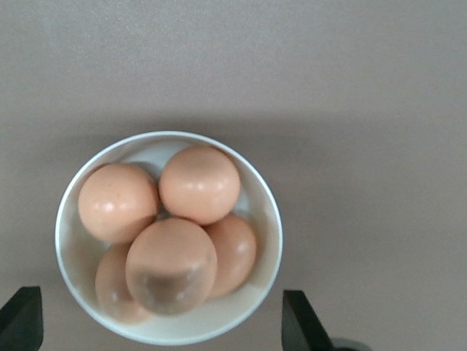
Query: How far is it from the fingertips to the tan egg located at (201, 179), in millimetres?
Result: 63 mm.
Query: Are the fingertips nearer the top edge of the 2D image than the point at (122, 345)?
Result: Yes.
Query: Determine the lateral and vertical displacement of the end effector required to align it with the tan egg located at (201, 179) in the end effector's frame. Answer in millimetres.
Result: 15 mm right, then 40 mm up.
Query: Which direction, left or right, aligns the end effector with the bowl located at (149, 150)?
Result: Left.
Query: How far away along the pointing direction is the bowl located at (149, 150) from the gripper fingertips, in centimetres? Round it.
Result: 8 cm.
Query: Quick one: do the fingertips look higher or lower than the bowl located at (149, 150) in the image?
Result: Lower.
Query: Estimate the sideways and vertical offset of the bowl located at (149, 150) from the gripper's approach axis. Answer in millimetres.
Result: 13 mm left, then 51 mm up.
